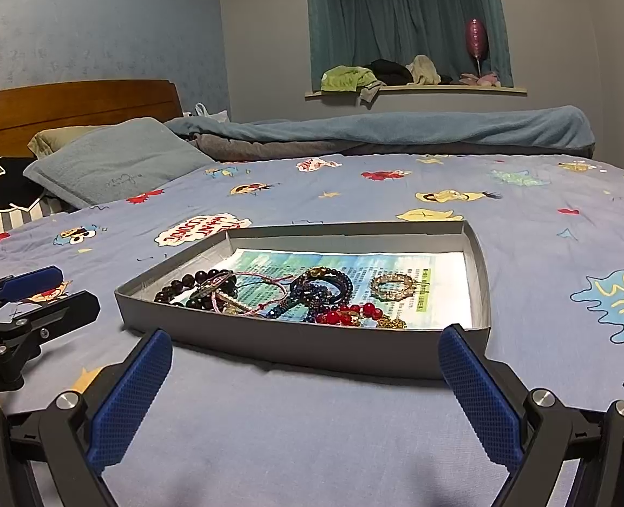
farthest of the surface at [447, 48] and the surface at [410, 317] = The surface at [447, 48]
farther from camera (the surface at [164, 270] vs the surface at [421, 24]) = The surface at [421, 24]
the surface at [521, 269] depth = 27.0 centimetres
